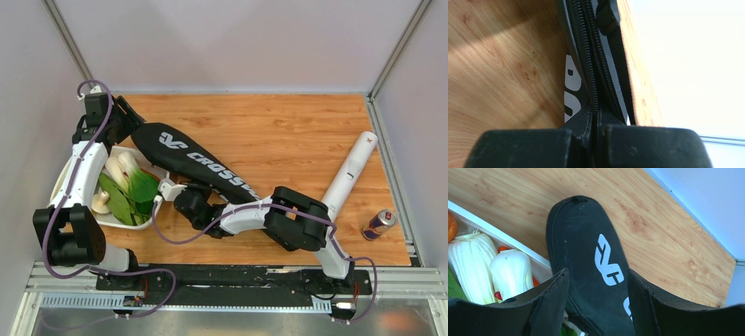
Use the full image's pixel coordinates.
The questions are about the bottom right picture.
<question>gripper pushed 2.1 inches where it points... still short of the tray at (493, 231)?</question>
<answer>yes</answer>
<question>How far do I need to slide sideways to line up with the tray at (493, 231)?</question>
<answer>0.141 meters to the left</answer>
